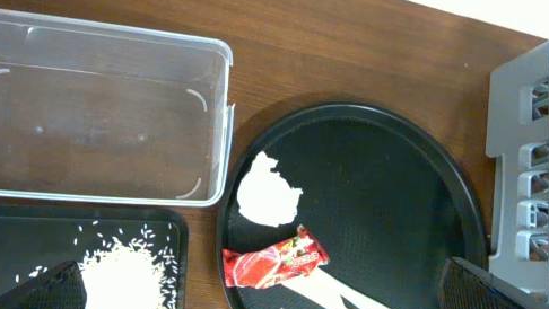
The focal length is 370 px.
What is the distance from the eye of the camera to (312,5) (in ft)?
1.884

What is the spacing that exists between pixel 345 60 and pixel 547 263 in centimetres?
36.4

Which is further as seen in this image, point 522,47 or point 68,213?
point 522,47

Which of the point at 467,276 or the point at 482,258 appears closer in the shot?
the point at 467,276

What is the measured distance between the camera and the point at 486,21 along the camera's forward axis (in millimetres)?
648

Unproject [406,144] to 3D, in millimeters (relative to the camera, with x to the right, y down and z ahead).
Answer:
(192, -14, 538)

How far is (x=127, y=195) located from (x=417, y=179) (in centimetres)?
39.2

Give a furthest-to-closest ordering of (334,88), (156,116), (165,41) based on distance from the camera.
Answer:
(334,88) → (156,116) → (165,41)

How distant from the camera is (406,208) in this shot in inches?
20.18

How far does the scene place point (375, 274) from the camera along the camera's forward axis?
0.477 metres

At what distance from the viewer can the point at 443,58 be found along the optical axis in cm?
60.4

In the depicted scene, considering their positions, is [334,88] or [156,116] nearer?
[156,116]

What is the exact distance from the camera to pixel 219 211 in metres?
0.436

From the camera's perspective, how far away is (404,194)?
51.7 cm

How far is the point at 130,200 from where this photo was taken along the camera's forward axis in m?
0.367

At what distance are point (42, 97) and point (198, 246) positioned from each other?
0.265 m

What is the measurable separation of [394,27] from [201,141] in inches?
14.53

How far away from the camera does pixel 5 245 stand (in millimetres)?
390

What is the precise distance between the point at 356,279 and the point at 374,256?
3.9cm

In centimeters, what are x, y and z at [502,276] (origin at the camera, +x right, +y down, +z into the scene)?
(29.0, 15.7, 47.2)

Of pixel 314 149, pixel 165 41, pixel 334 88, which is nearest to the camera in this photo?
pixel 165 41

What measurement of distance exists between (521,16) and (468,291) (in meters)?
0.718

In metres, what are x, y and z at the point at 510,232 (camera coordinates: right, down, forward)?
(0.306, 0.102, 0.480)
